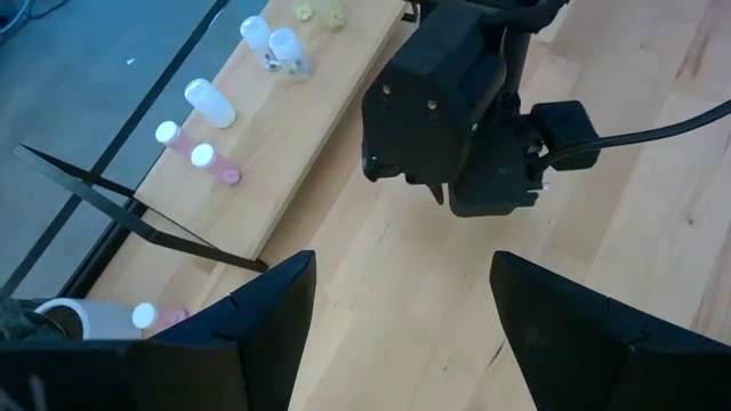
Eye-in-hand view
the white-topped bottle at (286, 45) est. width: 3.2 centimeters
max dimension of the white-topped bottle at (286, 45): 6.5 centimeters
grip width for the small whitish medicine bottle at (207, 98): 3.3 centimeters
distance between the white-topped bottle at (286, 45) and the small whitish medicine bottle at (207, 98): 11.2 centimeters
